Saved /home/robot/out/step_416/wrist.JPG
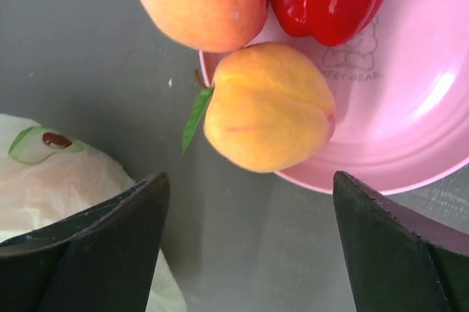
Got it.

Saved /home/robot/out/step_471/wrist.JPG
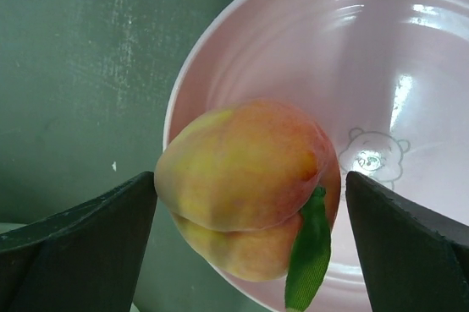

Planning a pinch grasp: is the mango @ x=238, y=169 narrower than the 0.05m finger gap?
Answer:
No
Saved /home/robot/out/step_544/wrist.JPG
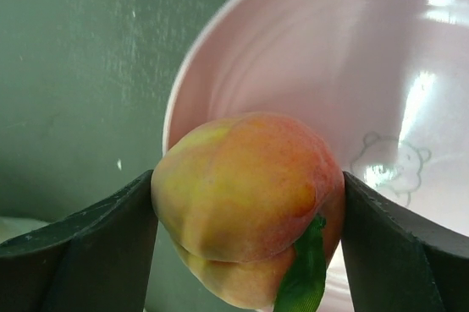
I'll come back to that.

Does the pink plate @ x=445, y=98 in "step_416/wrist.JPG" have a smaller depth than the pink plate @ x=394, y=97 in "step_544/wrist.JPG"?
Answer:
No
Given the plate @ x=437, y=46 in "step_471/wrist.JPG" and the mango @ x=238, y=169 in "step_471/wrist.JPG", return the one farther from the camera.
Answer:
The plate
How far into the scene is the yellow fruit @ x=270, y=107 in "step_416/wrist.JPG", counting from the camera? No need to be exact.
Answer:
Around 0.17m
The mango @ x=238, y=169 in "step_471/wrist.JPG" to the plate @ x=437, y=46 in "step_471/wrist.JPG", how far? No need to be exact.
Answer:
Around 0.10m
